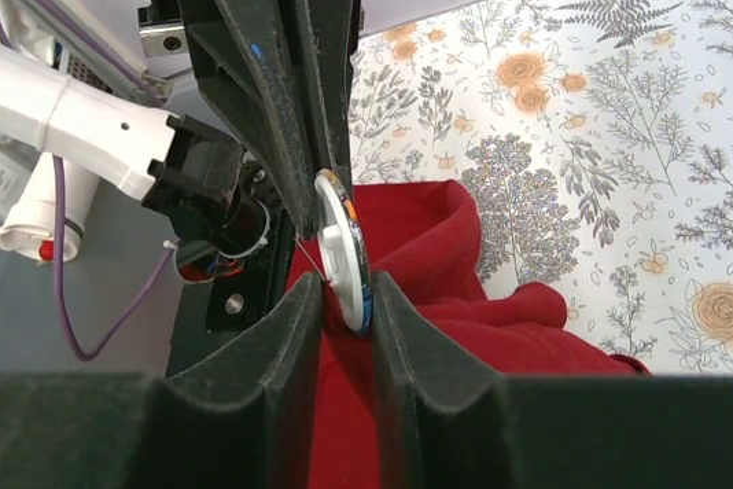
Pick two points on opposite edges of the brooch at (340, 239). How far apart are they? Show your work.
Actual size ≈ 4.1 cm
Opposite edges: (329, 171), (355, 331)
Size in the image = √((355 - 329)² + (331 - 171)²) = 162 px
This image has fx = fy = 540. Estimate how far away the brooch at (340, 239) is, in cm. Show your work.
Depth = focal length · actual size / size in the image = 540 · 4.1 / 162 = 13.7 cm
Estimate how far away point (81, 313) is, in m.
0.615
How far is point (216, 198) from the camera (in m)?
0.451
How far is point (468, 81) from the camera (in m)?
0.542
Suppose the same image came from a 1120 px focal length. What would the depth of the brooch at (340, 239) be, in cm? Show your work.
Depth = focal length · actual size / size in the image = 1120 · 4.1 / 162 = 28.3 cm
